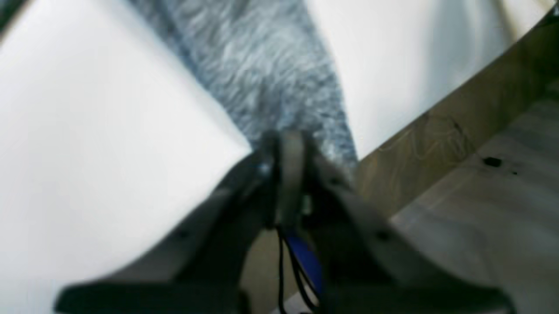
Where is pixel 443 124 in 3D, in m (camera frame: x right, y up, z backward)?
(0.879, 0.192, -1.305)

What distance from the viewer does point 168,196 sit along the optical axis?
11.0 cm

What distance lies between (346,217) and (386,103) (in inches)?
3.73

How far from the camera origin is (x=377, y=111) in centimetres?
13.9

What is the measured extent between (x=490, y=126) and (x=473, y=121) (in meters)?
0.177

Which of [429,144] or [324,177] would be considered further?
[429,144]

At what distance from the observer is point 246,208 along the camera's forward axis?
8.3 centimetres

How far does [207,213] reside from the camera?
7.1cm

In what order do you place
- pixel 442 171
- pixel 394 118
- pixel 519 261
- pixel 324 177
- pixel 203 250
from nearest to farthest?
1. pixel 203 250
2. pixel 324 177
3. pixel 394 118
4. pixel 519 261
5. pixel 442 171

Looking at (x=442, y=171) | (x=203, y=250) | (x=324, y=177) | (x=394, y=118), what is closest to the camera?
(x=203, y=250)

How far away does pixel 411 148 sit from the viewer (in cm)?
128.2

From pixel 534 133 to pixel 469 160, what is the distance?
38.6 cm

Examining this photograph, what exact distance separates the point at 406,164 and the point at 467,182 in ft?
1.432

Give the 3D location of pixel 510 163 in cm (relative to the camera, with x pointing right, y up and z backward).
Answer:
(131.5, -2.2, -136.0)

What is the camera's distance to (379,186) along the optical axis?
1293mm

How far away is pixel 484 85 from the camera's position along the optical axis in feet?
4.305

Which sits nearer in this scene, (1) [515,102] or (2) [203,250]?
(2) [203,250]

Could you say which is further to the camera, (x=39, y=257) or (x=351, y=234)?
(x=39, y=257)

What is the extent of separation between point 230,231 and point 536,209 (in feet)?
5.553

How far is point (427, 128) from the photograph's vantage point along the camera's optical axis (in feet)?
4.177

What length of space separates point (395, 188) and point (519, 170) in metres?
0.704

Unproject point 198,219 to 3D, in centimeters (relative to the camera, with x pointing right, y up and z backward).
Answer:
(-2.5, -1.7, -6.9)

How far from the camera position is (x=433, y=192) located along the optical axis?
145.1 cm
